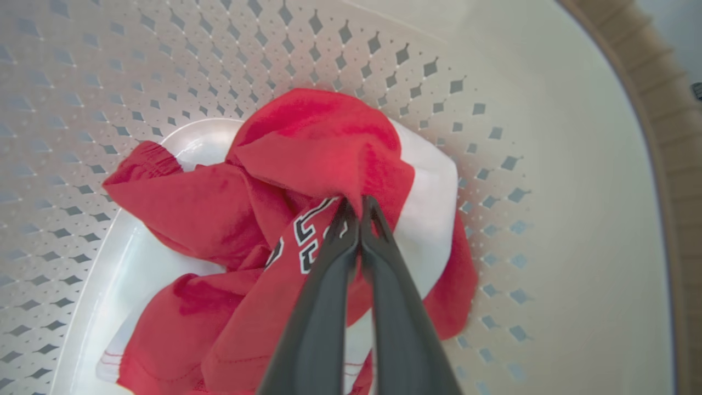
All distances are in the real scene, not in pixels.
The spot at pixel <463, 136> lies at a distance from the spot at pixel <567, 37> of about 5.5 cm.
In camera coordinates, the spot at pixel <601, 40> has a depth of 7.6 cm.
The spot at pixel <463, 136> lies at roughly 12.9 cm from the camera.
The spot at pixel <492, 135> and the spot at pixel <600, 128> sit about 3.9 cm from each other.
